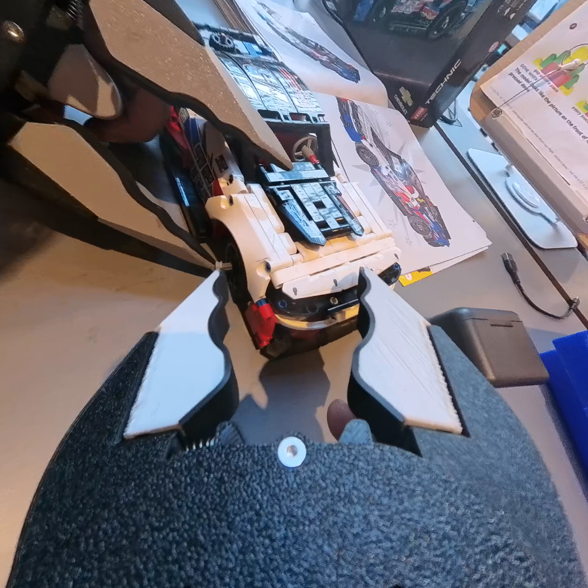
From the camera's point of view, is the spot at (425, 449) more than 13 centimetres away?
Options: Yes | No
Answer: No
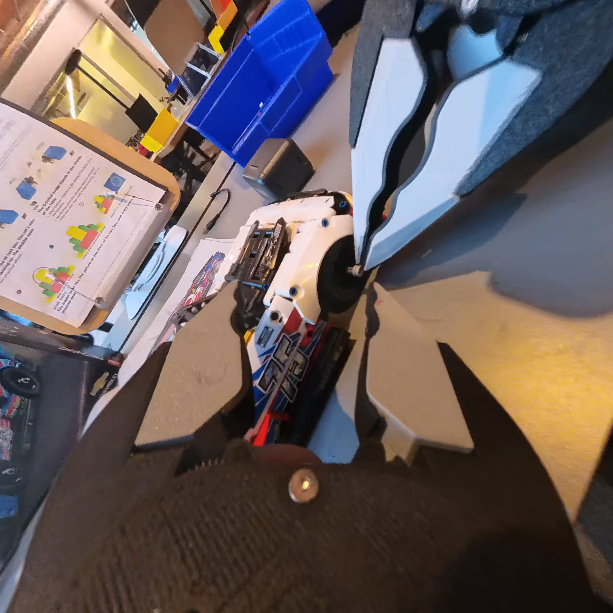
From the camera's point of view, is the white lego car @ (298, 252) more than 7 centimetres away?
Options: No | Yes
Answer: Yes
